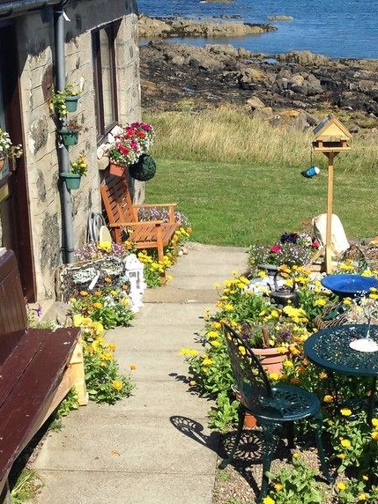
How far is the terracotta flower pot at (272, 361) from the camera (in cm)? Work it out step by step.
Endpoints: (252, 352), (287, 352)
Actual size ≈ 28.2 cm
Size in the image = 287 − 252 = 35 px
Focal length ≈ 880 px
Depth = focal length × actual size / size in the image = 880 × 28.2 / 35 = 709.0 cm
